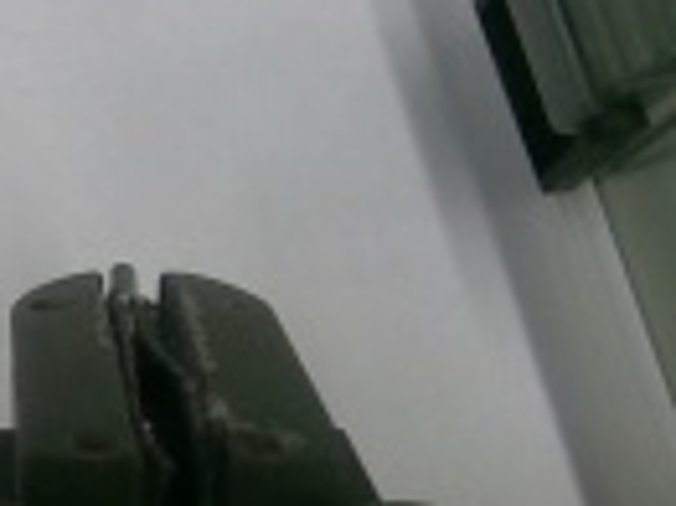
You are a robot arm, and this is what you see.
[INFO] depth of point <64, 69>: 15.1 cm
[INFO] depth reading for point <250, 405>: 8.3 cm
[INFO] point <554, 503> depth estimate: 14.9 cm
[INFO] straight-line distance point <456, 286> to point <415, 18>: 3.6 cm
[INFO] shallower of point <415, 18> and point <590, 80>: point <590, 80>
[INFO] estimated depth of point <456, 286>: 15.3 cm
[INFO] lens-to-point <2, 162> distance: 14.7 cm
